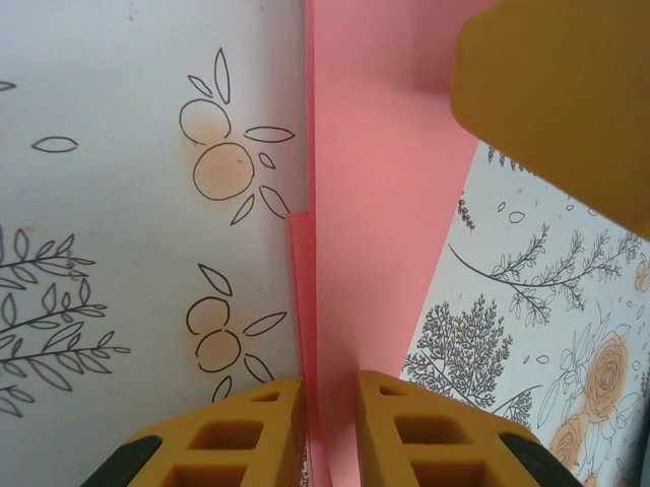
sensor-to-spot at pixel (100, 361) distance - 7 cm
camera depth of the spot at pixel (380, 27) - 9 cm
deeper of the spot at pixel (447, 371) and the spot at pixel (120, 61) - the spot at pixel (447, 371)
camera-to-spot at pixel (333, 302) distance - 9 cm
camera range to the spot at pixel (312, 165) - 9 cm
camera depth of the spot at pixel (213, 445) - 7 cm
